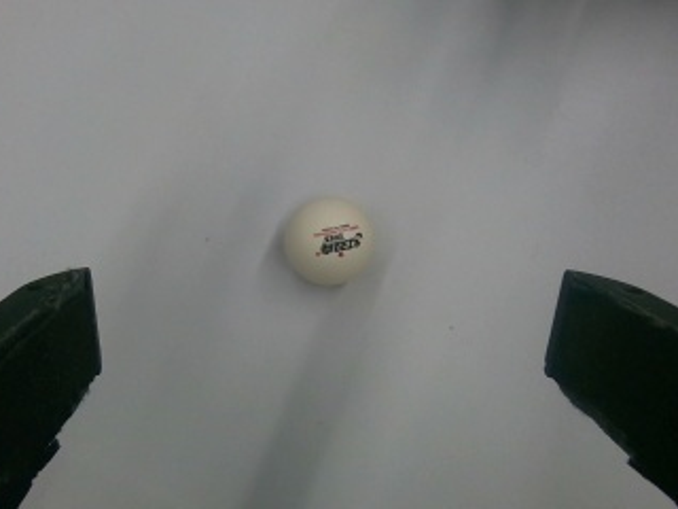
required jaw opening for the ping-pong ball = 0.037 m
